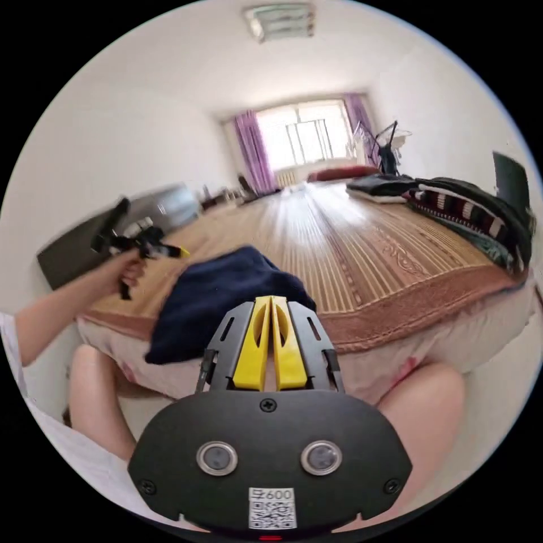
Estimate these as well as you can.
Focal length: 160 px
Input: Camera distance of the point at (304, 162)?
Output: Roughly 3.80 m from the viewpoint.
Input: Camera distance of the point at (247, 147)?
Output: Roughly 3.45 m from the viewpoint.
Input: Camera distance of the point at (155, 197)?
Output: Roughly 1.61 m from the viewpoint.
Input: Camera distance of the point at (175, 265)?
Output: Roughly 0.64 m from the viewpoint.
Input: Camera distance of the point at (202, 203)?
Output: Roughly 2.54 m from the viewpoint.
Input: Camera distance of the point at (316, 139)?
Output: Roughly 3.35 m from the viewpoint.
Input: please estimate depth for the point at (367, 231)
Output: 0.38 m or so.
